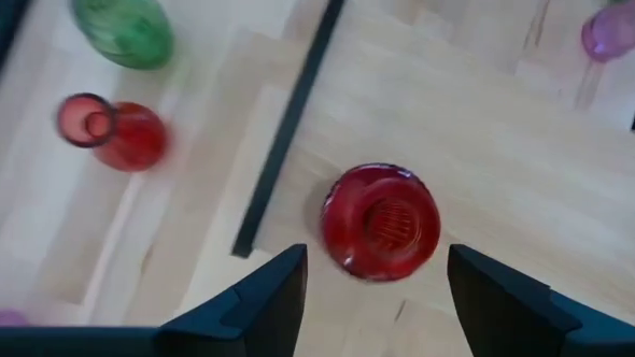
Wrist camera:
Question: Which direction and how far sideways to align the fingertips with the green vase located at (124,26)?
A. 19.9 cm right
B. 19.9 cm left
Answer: B.

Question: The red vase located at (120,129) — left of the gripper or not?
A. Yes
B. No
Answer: A.

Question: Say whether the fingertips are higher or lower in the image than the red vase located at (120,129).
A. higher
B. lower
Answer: B.

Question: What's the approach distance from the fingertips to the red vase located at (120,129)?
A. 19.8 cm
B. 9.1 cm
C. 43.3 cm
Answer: A.

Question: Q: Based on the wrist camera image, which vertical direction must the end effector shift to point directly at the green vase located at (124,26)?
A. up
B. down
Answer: A.

